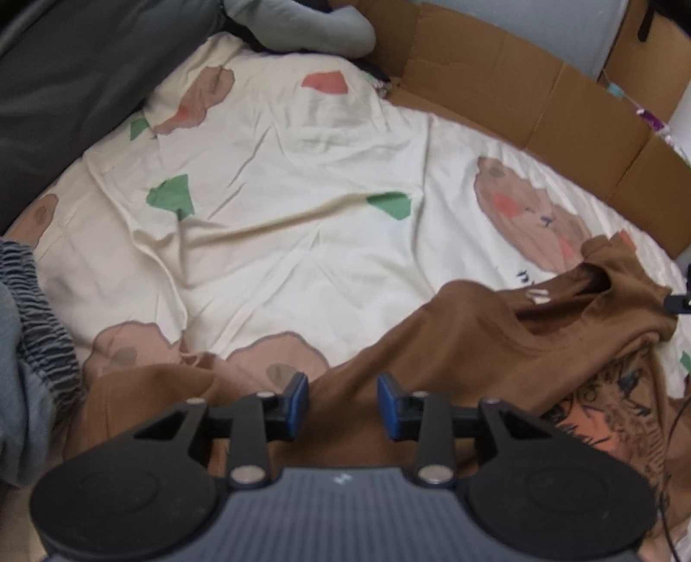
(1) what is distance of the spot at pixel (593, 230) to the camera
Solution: That's 0.364 metres.
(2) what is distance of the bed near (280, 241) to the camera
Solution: That's 0.257 metres.
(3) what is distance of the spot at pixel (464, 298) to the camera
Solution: That's 0.199 metres.
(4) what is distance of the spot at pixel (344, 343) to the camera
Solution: That's 0.219 metres.
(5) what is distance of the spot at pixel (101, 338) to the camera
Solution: That's 0.187 metres.
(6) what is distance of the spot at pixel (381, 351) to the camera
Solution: That's 0.176 metres.
